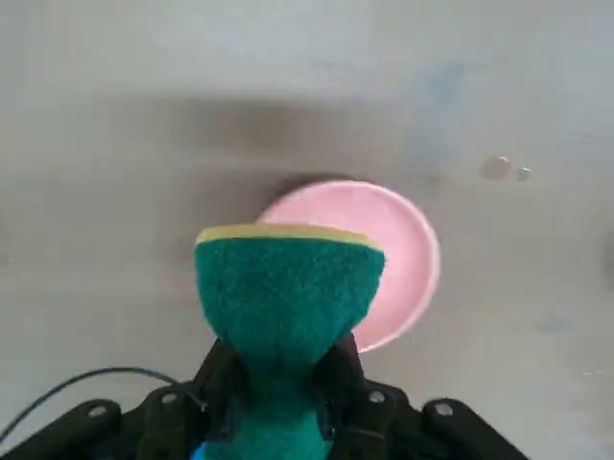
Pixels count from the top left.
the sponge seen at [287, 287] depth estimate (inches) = 4.7
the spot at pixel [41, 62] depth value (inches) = 9.1
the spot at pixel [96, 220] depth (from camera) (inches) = 10.8
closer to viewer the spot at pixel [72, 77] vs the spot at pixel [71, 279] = spot at pixel [72, 77]
